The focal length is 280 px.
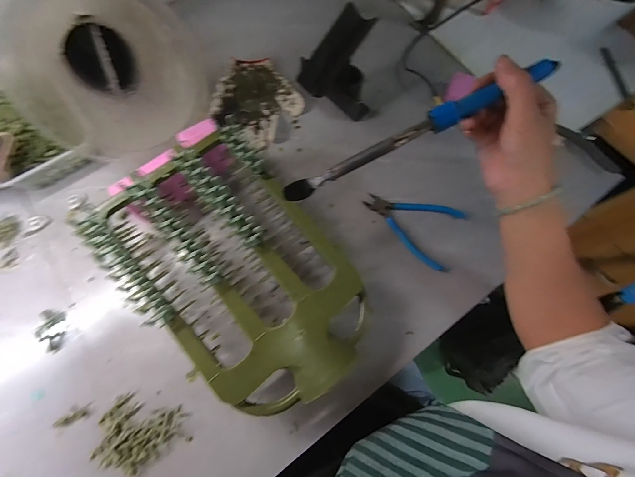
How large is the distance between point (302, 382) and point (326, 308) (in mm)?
82

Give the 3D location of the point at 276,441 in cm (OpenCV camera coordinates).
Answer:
(-4.8, 23.7, 33.3)

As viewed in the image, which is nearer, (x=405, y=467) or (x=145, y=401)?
(x=405, y=467)

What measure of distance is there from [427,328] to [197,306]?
0.311 metres

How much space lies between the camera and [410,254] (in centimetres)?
41.2

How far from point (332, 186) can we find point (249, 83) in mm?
259

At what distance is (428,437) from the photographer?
0.945 ft

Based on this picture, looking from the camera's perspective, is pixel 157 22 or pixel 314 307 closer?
pixel 314 307

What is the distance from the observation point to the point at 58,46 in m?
0.386

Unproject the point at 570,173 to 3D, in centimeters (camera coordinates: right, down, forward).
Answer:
(47.8, -12.4, 53.9)

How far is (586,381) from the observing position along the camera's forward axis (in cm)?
26.9

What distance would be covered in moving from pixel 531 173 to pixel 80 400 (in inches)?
22.01

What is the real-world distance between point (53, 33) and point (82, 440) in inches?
20.03

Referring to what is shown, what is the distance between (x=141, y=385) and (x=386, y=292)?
33.8 centimetres

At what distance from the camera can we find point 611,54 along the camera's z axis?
59.6 centimetres

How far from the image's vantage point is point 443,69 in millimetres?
540

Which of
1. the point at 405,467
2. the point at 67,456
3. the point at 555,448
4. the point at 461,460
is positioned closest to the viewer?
the point at 555,448

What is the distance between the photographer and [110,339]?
1.199ft

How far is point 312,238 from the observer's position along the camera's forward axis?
362 millimetres

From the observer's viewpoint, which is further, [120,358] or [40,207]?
[40,207]

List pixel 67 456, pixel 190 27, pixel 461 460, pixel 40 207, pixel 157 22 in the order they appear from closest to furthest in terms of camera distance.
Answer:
pixel 461 460 → pixel 67 456 → pixel 157 22 → pixel 40 207 → pixel 190 27

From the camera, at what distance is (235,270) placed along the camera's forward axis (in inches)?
15.61

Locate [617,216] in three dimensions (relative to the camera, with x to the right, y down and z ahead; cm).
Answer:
(58.0, -4.3, 55.1)
